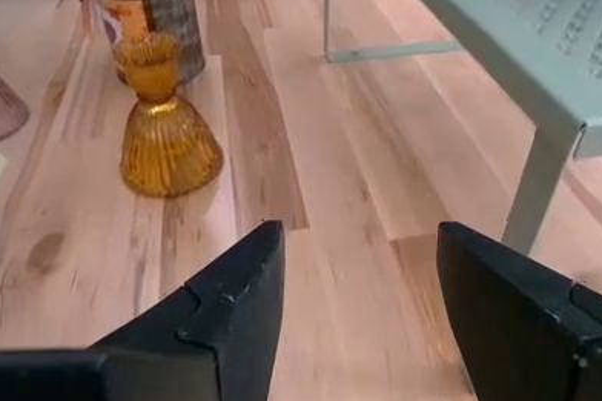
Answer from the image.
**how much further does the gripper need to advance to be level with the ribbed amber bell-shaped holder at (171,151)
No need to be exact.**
204 millimetres

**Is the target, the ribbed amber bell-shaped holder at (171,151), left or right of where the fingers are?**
left

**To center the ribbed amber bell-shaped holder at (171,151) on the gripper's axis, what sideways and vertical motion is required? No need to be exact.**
left 109 millimetres / down 53 millimetres

